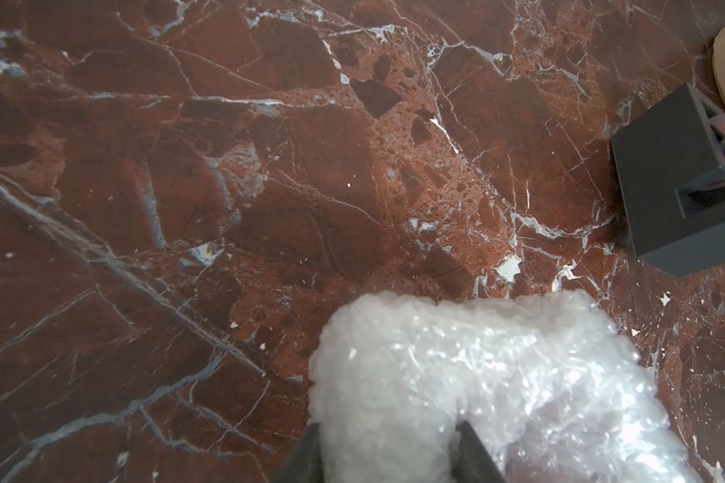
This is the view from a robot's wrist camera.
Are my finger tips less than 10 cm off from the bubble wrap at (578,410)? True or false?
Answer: True
